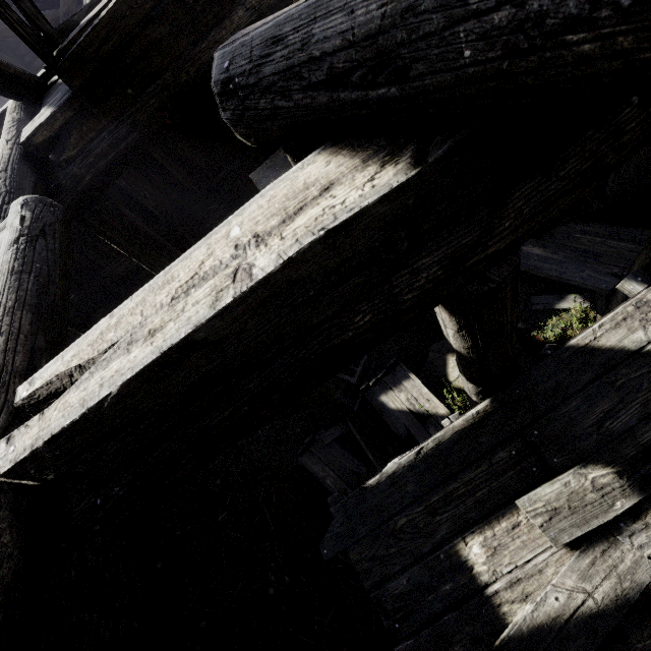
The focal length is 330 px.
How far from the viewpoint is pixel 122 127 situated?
3.80 meters

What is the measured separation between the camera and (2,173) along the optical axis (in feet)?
11.0

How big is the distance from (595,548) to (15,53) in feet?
61.9

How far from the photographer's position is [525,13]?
2.43ft

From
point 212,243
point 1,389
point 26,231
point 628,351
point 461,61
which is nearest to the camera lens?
point 461,61

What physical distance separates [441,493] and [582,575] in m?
1.12

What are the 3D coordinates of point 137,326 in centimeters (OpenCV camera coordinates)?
(-73, 0, 126)

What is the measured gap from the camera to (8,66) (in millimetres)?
4164

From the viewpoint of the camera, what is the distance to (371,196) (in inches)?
42.5

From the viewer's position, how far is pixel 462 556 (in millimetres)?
2953

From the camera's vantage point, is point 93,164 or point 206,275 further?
point 93,164

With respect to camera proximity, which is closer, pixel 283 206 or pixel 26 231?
pixel 283 206

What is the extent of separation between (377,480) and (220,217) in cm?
708

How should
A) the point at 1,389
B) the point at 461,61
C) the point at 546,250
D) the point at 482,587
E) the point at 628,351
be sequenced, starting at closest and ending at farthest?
the point at 461,61 → the point at 1,389 → the point at 482,587 → the point at 628,351 → the point at 546,250

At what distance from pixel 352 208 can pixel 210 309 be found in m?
0.60

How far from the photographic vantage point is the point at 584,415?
2.99 m

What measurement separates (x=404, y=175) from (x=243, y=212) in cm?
63

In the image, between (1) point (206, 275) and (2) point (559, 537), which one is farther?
(2) point (559, 537)

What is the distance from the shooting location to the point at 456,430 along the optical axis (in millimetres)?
3381

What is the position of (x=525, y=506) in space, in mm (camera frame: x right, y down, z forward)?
(1725, 1558, 2809)

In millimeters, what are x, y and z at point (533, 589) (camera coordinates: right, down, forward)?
(1711, 2171, 2678)

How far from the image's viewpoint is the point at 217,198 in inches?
303

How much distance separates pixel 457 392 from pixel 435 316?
1659 millimetres
